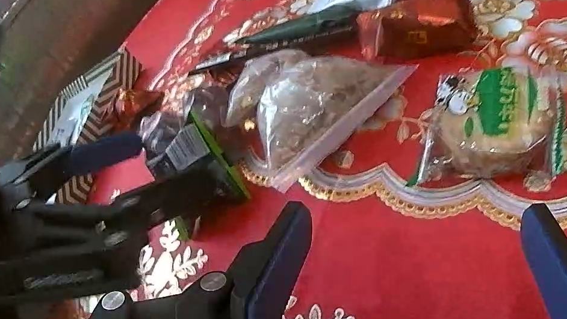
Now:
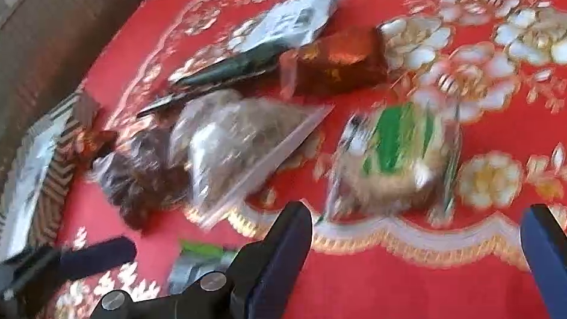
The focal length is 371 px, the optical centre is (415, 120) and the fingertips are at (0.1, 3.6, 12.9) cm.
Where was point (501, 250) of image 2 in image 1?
out of view
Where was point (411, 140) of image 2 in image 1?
[515, 102]
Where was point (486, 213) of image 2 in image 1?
out of view
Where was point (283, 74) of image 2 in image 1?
[363, 34]
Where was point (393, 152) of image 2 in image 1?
[496, 113]
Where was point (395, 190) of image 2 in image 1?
[500, 151]
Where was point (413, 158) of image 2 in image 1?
[519, 119]
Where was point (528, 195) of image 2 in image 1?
out of view
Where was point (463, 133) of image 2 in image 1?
[557, 102]
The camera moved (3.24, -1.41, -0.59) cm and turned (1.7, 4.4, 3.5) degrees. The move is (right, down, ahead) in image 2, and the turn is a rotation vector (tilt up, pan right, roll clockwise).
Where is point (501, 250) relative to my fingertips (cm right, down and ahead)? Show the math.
Same point in image 1: out of view, so can't triangulate
Estimated depth ≈ 14.8 cm
Right of the camera ≈ 3.7 cm
Down from the camera ≈ 5.6 cm
From the fingertips = (right, down, depth) - fingertips = (3.7, 5.6, 14.8) - (0.1, 3.6, 12.9) = (3.6, 2.0, 1.9) cm
Would the fingertips close on that exact spot? no
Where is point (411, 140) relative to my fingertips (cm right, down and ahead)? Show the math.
Same point in image 1: (515, 102)
Lens distortion: small
Corrected for the turn = (515, 102) rotated by (-1.7, -4.4, -3.5) degrees = (484, 108)
Disparity in x = 484 - 411 = 73 px
Pixels from centre = 484 - 415 = 69 px
Depth = (focal length × move right - pixels from centre × move ahead) / disparity = (371 × 3.24 - 69 × (-0.59)) / 73 = (1202.04 - (-40.71)) / 73 = 1242.75 / 73 = 17.0 cm
Right of the camera = (x - centre x) × depth / focal length = (411 - 415) × 17.0 / 371 = -0.2 cm
Down from the camera = (y - centre y) × depth / focal length = (140 - 120) × 17.0 / 371 = 0.9 cm
From the fingertips = (right, down, depth) - fingertips = (-0.2, 0.9, 17.0) - (0.1, 3.6, 12.9) = (-0.3, -2.7, 4.1) cm
Would the fingertips close on that exact spot? no
